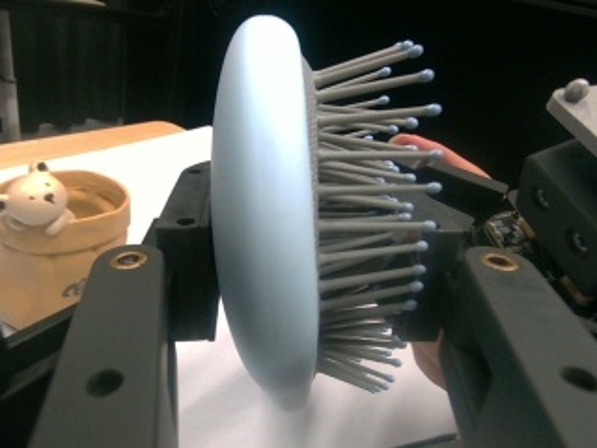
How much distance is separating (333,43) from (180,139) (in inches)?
29.78

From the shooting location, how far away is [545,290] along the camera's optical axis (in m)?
0.072

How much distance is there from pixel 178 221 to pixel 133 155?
0.444m

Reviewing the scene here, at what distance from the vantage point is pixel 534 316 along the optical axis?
6.6 centimetres

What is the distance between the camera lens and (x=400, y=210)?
9.2 centimetres

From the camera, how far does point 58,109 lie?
6.757 ft

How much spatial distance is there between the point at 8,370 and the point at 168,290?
1.13 inches

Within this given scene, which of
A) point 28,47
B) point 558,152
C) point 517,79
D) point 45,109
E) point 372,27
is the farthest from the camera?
point 45,109

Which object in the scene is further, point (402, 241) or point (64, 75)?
point (64, 75)

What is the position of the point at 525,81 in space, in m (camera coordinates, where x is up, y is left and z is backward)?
(0.330, -0.522, -0.969)

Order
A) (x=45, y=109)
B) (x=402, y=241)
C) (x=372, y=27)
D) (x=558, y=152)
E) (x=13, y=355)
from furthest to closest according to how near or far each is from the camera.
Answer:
(x=45, y=109) > (x=372, y=27) > (x=558, y=152) > (x=402, y=241) > (x=13, y=355)

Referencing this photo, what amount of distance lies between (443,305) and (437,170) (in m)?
0.101

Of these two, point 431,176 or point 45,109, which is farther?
point 45,109

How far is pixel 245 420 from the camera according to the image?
226 millimetres

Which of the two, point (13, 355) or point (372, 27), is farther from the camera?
point (372, 27)

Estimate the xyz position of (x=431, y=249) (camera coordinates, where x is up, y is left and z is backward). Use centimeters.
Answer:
(-0.5, -2.8, -8.8)

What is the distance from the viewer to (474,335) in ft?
0.236

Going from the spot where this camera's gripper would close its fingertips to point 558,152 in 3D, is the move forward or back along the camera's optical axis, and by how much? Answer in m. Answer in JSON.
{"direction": "forward", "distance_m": 0.030}

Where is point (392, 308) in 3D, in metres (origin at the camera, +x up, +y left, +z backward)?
(-0.019, -0.021, -0.091)

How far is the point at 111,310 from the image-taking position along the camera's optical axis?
6.2 cm

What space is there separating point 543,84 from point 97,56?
209.8cm

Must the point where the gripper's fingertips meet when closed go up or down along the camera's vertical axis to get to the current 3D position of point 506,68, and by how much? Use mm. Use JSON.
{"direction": "up", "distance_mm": 361}

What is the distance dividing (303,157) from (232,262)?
2.3 cm

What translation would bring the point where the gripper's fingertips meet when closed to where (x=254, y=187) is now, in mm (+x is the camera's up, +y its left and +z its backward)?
(2, 5, 38)

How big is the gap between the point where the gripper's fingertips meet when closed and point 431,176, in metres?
0.094

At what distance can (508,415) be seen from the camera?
6.0 centimetres

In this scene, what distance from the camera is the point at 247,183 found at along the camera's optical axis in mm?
70
